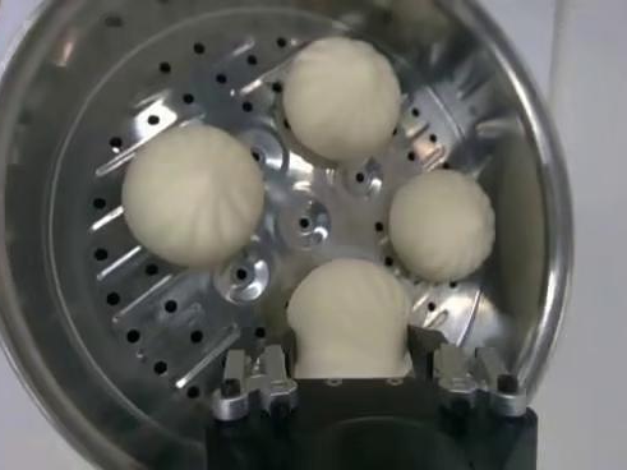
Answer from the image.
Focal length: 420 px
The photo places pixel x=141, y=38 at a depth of 249 millimetres.
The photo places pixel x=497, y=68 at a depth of 257 millimetres.
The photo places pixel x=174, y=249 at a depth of 215 millimetres.
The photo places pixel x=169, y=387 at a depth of 236 millimetres.
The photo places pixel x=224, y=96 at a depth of 267 millimetres.
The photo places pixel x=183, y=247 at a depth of 213 millimetres.
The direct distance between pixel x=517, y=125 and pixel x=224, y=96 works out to 188 millimetres.
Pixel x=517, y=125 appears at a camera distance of 265 millimetres.
